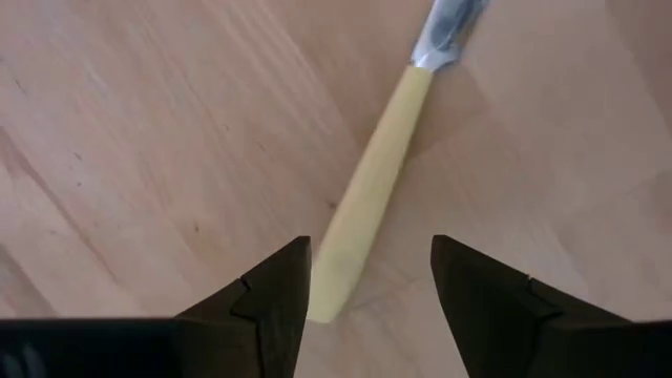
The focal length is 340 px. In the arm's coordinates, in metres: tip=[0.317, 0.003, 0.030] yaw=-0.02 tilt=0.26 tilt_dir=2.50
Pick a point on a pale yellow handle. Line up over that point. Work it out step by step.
Pale yellow handle: pixel (360, 211)
Spot straight below the gripper: (379, 222)
Offset right in the image ≈ -0.008 m
Offset up in the image ≈ 0.004 m
Image right, in the arm's axes = (cos(yaw), sin(yaw)) = (cos(-0.02), sin(-0.02)) = (1.000, -0.020)
Image up, in the arm's axes = (-sin(yaw), cos(yaw)) = (0.020, 1.000)
Move = offset right × image right + offset up × image up = -0.008 × (1.000, -0.020) + 0.004 × (0.020, 1.000) = (-0.008, 0.004) m
Target = tip + move = (0.317, 0.003) + (-0.008, 0.004) = (0.309, 0.007) m
Length of the move = √((-0.008)² + 0.004²) = 0.009 m
Lined up before the move (within 0.02 m)? 0.009 < 0.02, so yes
